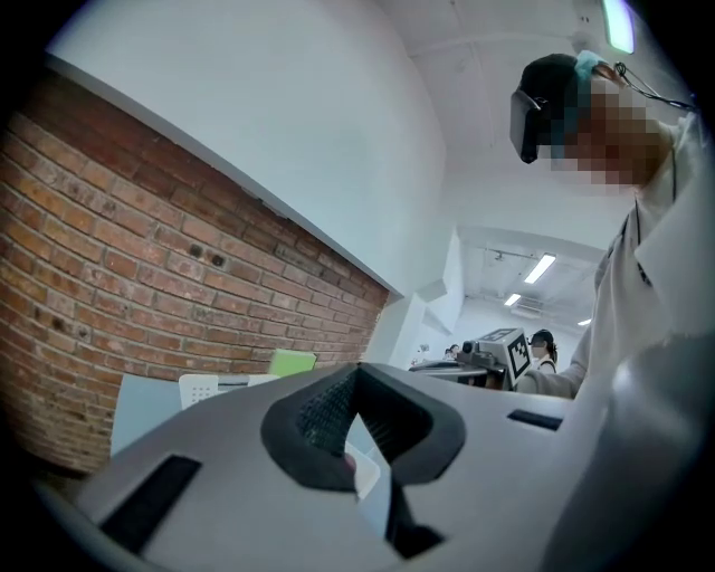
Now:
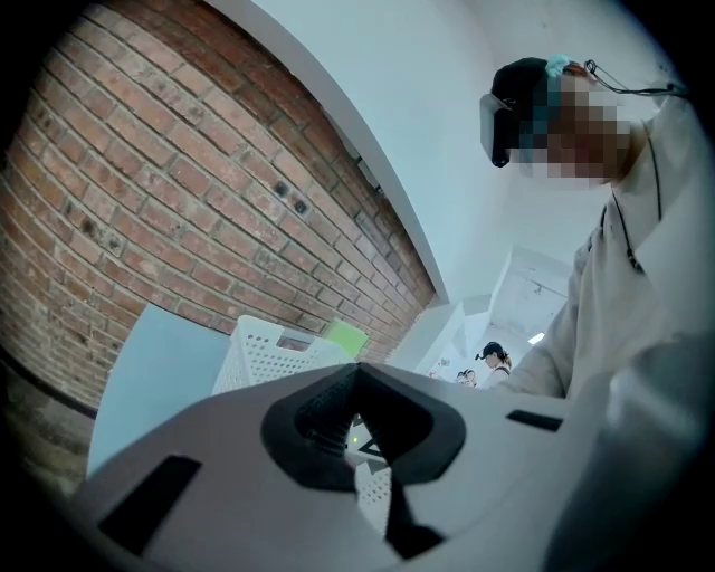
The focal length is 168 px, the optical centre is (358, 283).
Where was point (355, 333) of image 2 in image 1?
[300, 357]
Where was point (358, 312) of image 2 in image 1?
[308, 332]
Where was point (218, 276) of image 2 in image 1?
[169, 338]
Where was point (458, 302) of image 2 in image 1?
[412, 293]
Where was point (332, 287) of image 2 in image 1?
[272, 319]
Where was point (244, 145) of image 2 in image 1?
[154, 224]
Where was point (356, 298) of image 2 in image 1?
[302, 321]
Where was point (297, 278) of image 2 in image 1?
[236, 321]
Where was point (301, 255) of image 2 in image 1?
[232, 301]
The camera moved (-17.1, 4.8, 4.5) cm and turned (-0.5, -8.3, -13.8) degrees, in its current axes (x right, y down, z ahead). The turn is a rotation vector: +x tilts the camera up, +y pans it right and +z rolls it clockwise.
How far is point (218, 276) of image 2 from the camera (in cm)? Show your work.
Same point in image 1: (169, 338)
Lens distortion: too large to triangulate
Estimated depth ≈ 36.5 cm
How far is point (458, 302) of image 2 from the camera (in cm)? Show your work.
Same point in image 1: (412, 293)
Lens distortion: too large to triangulate
Estimated depth ≈ 106.6 cm
